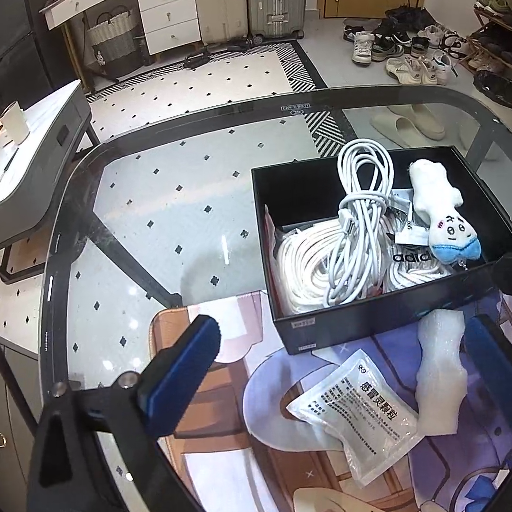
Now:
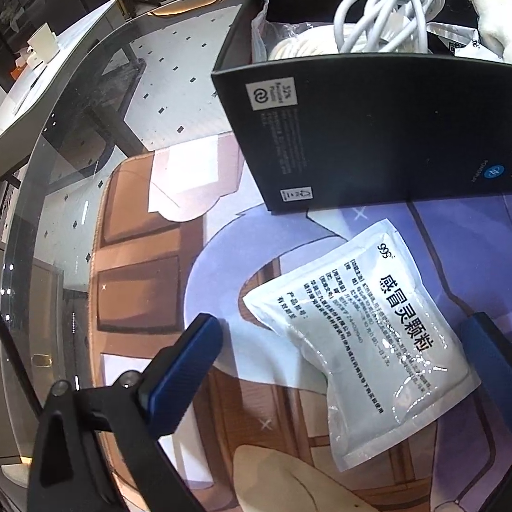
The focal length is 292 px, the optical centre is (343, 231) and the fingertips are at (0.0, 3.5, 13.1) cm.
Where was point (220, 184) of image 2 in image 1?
[249, 336]
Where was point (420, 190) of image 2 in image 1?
[378, 329]
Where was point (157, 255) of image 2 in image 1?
[216, 385]
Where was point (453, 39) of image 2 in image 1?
[394, 207]
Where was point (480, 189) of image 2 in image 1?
[416, 319]
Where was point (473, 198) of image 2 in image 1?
[411, 324]
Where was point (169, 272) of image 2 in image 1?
[227, 396]
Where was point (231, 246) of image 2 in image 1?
[268, 376]
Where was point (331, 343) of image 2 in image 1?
[342, 424]
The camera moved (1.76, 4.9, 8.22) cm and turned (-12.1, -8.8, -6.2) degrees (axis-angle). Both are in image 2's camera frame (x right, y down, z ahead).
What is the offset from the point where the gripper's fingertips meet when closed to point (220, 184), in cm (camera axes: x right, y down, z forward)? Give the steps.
In image 1: (249, 336)
Lens distortion: too large to triangulate
Estimated depth ≈ 13.1 cm
Right of the camera ≈ -5.9 cm
Down from the camera ≈ -2.3 cm
Offset = (right, down, depth) - fingertips = (-5.9, -2.3, 13.1) - (0.0, 3.5, 13.1) = (-5.9, -5.8, 0.0) cm
Between the fingers? no
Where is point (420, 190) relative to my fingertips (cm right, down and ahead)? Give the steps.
In image 1: (378, 329)
Lens distortion: too large to triangulate
Estimated depth ≈ 12.0 cm
Right of the camera = (x - centre x) * depth / focal length = (420 - 343) * 12.0 / 292 = 3.2 cm
Down from the camera = (y - centre y) * depth / focal length = (190 - 231) * 12.0 / 292 = -1.7 cm
Offset = (right, down, depth) - fingertips = (3.2, -1.7, 12.0) - (0.0, 3.5, 13.1) = (3.2, -5.2, -1.1) cm
Between the fingers? no
